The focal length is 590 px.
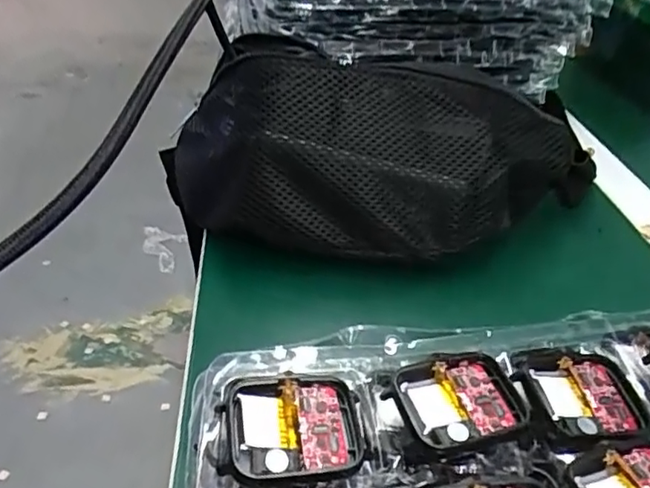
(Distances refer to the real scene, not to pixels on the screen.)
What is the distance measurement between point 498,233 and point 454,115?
2.96 inches

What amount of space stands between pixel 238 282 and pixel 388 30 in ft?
0.80

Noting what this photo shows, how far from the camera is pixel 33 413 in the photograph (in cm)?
109.5

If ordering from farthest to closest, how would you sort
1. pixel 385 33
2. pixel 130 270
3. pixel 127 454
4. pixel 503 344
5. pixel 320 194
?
pixel 130 270
pixel 127 454
pixel 385 33
pixel 320 194
pixel 503 344

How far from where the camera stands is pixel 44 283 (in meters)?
1.34

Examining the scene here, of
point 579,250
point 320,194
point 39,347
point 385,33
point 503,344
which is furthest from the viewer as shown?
point 39,347

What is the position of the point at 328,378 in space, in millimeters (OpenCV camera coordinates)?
(1, 48, 212)

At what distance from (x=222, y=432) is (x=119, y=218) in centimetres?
143.8

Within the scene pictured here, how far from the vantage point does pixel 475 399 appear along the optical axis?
0.21 m

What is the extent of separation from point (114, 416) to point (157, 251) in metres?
0.47

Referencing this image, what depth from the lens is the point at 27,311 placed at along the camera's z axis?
50.05 inches

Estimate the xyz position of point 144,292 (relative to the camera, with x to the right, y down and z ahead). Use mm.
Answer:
(-410, 111, 1365)

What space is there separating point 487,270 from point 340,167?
109 millimetres

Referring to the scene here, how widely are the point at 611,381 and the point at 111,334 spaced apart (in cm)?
116.2

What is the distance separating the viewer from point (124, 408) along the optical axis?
1.11 metres

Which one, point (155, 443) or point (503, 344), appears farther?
point (155, 443)

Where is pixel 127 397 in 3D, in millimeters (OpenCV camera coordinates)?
(-371, 289, 1129)

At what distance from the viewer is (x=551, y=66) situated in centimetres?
50.7

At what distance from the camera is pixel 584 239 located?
38.5 centimetres

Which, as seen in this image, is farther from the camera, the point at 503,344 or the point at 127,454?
the point at 127,454

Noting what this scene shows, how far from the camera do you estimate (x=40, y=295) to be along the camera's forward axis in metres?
1.31

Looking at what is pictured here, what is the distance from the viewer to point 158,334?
49.12 inches
